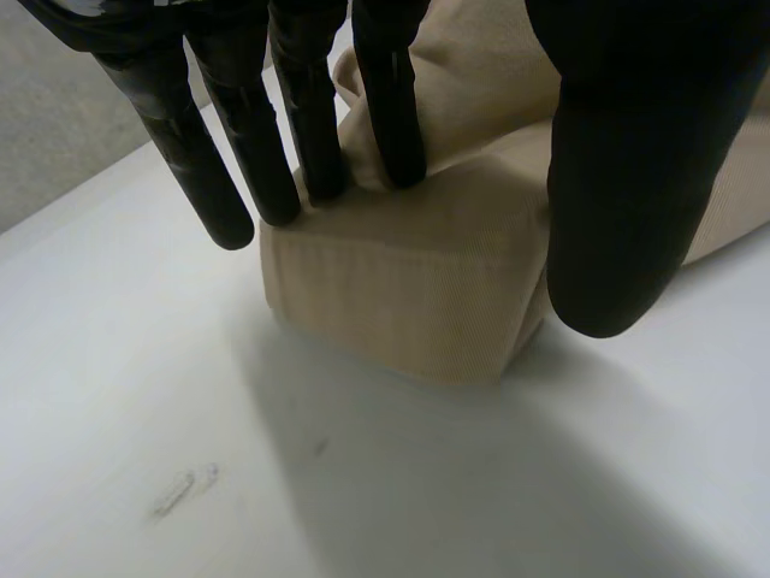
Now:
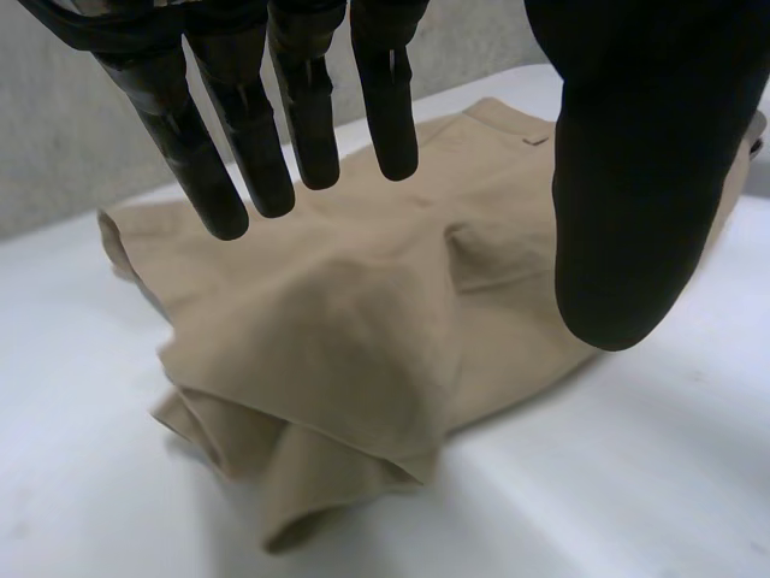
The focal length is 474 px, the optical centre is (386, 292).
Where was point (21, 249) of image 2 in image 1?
[122, 172]
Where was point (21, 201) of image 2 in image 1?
[106, 121]
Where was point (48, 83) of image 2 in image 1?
out of view
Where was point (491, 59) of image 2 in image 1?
out of view
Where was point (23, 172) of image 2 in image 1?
[101, 86]
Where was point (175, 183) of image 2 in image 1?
hidden
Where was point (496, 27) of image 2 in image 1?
out of view
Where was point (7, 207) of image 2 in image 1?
[95, 131]
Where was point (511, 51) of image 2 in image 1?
out of view
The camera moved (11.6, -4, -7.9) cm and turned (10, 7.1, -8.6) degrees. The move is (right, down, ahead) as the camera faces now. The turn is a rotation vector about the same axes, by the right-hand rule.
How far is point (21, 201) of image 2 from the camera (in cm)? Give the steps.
Match in image 1: (106, 121)
Lens distortion: small
Without the rotation = (106, 121) rotated by (-10, -7.1, 8.6) degrees = (64, 155)
Shift in y = 155 − 201 = -46 px
Pixels from centre = 155 − 292 = -137 px
Depth = (focal length × move down − pixels from centre × move ahead) ÷ shift = (474 × (-4) − (-137) × (-7.9)) ÷ (-46) = (-1896 − 1082.3) ÷ (-46) = -2978.3 ÷ (-46) = 64.7 cm
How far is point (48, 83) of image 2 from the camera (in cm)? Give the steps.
Match in image 1: out of view, so can't triangulate
Depth by eye ≈ 61.4 cm
